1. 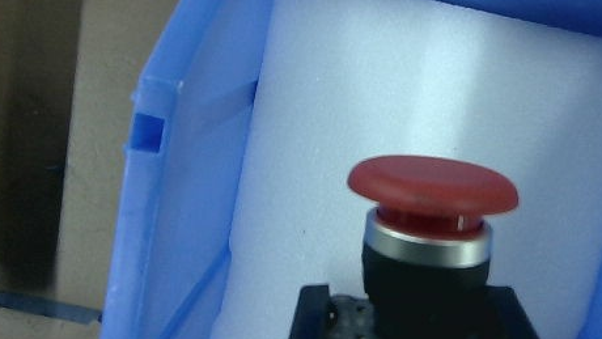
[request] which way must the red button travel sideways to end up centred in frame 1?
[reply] left
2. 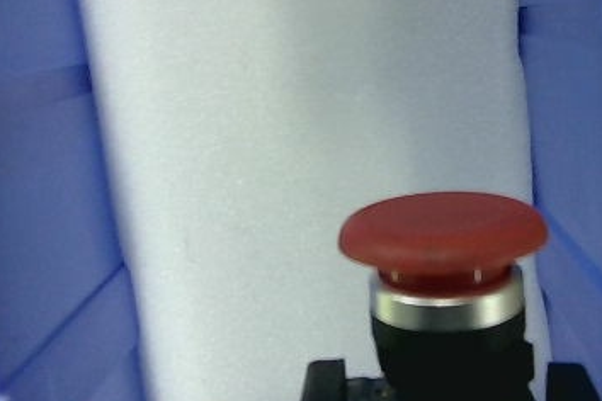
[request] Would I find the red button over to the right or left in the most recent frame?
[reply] right
